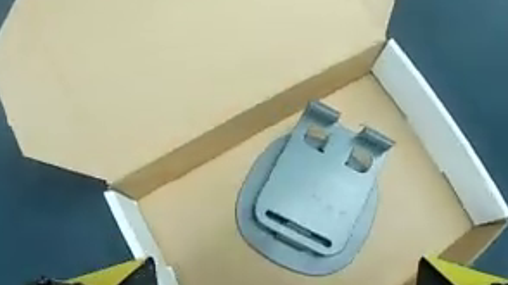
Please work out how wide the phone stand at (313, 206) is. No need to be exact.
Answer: 9 centimetres.
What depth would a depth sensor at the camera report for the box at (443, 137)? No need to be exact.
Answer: 23 centimetres.
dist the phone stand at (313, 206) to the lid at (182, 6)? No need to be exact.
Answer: 14 centimetres.
